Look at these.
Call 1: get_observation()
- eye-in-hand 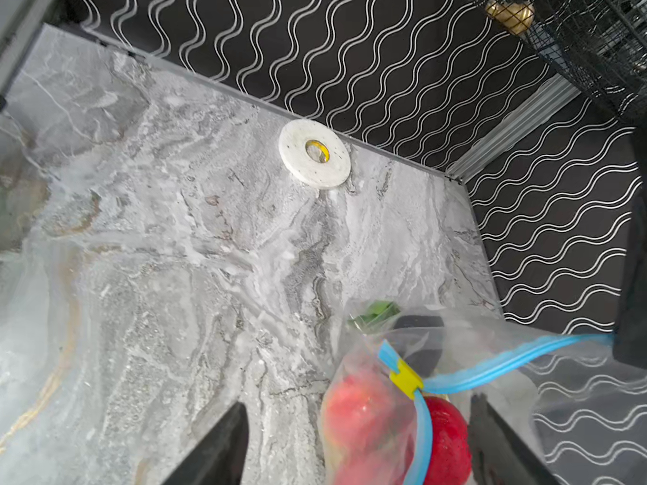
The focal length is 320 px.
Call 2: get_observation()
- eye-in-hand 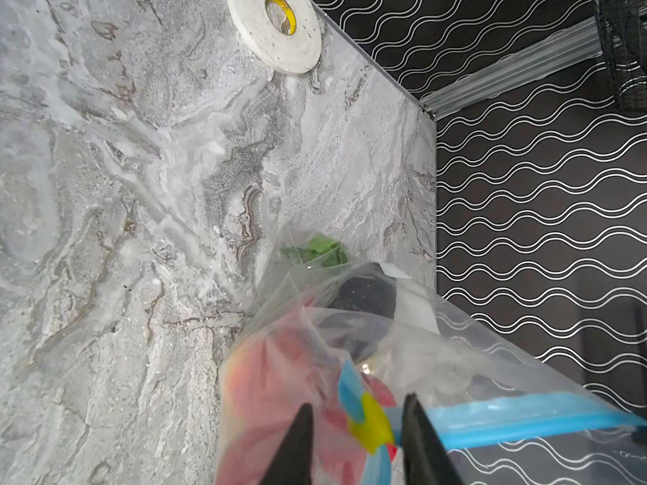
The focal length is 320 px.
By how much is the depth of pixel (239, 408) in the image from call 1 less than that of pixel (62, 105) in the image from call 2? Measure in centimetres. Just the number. 14.5
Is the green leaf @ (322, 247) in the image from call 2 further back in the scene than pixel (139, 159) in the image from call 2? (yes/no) yes
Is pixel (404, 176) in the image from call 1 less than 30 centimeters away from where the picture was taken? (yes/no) no
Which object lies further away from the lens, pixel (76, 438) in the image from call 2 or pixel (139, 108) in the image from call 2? pixel (139, 108) in the image from call 2
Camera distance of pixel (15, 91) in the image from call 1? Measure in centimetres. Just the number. 35.2
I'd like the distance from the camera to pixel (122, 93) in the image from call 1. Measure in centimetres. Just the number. 40.3
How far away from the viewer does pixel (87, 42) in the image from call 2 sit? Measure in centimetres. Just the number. 25.5
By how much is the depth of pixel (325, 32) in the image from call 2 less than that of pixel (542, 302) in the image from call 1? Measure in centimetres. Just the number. 11.2
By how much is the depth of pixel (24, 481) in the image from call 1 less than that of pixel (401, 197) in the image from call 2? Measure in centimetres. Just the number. 26.4
